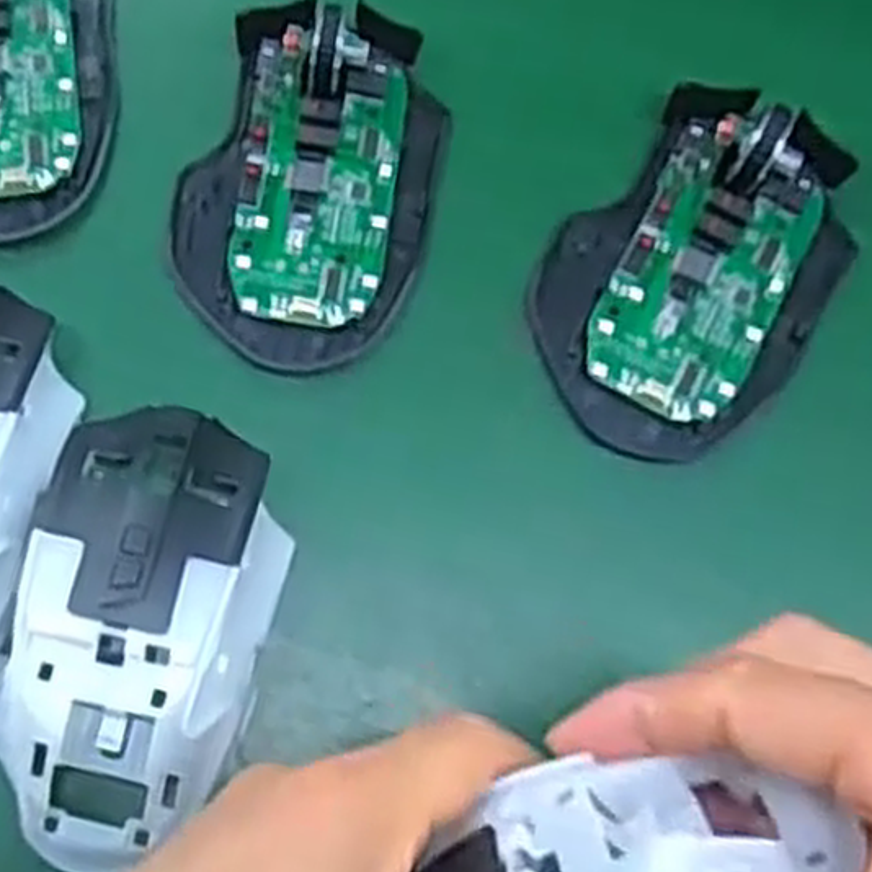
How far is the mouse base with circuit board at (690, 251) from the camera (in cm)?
37.0
